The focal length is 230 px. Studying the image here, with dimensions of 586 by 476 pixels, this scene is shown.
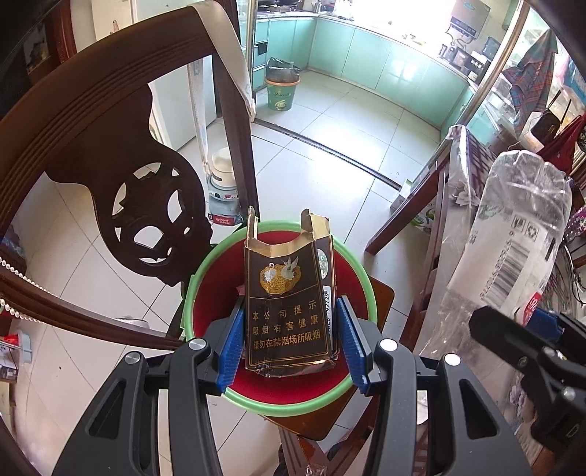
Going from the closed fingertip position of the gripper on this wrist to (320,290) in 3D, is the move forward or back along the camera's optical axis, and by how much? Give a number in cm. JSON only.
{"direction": "back", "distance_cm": 2.1}

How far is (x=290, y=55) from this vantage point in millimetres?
1634

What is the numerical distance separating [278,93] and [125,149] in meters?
1.596

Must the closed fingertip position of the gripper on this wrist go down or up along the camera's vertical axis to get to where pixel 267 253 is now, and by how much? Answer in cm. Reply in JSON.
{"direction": "up", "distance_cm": 3.1}

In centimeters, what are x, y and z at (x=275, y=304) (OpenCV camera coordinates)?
(-0.9, 3.0, 11.4)

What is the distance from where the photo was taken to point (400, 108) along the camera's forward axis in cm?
191.5

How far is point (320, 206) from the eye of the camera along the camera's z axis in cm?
116.3

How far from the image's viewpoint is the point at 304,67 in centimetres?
200.2

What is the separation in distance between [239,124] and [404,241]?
1091 mm

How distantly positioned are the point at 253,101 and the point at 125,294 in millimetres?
1022

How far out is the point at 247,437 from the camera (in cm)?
65.0

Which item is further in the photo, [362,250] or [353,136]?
[353,136]

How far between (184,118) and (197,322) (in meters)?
1.362

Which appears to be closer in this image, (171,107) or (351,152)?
(171,107)

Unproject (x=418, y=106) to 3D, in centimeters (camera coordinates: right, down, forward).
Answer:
(134.9, -151.7, 181.0)

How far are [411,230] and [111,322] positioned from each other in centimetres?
134.3

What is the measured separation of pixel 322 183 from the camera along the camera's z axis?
1.236 metres

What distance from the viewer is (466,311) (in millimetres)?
199

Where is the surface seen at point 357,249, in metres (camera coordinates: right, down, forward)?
(0.311, 0.017, 1.075)

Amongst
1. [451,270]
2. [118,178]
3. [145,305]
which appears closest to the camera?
[118,178]

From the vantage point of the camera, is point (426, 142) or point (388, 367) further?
point (426, 142)

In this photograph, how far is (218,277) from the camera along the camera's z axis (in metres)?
0.307

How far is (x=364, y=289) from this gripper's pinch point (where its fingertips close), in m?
0.179

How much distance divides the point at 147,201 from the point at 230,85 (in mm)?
190

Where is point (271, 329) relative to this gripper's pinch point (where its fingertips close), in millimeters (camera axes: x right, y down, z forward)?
(-11, 8, -22)

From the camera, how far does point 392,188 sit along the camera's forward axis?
129.8 centimetres

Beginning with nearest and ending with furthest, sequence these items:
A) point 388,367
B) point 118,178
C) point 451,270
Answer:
point 388,367 → point 118,178 → point 451,270
